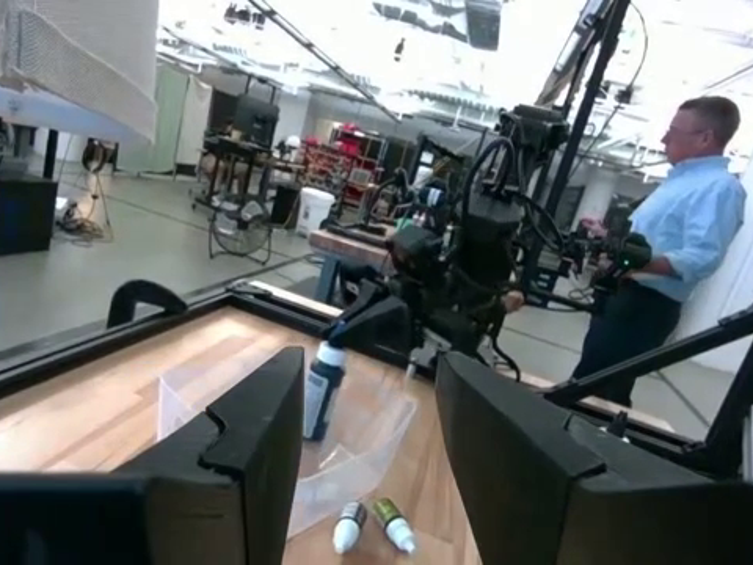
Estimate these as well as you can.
Determine whether the bottle at <399, 532> is within 630 millimeters of the end-effector fingertips.

Yes

